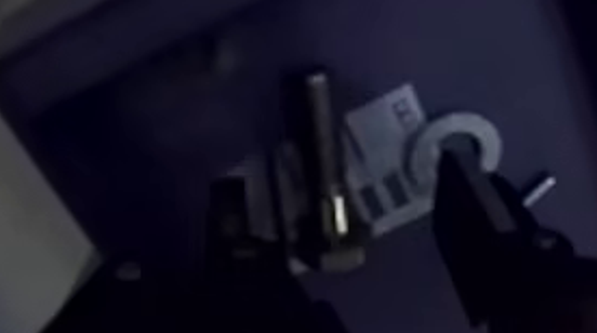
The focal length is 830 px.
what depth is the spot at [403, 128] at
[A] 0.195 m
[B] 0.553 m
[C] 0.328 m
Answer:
A
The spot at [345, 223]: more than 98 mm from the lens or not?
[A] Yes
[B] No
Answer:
A
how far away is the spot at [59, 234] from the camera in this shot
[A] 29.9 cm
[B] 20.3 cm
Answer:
B
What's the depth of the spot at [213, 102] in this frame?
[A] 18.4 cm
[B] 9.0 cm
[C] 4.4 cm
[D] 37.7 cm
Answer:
A
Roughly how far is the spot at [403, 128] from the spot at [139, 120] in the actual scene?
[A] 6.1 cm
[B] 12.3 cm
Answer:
A
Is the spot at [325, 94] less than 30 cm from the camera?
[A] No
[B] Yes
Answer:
B
